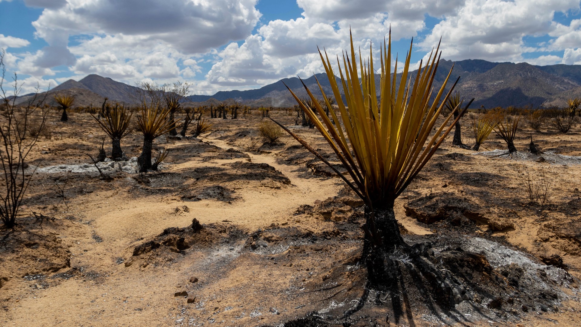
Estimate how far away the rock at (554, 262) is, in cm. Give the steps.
Edge pixels: (541, 259), (567, 265)
Real span ≈ 28.7 cm
Apparent span = √((567 − 541)² + (265 − 259)²) = 27 px
Focal length ≈ 320 px
Depth = focal length × real span / apparent span = 320 × 28.7 / 27 = 340.1 cm
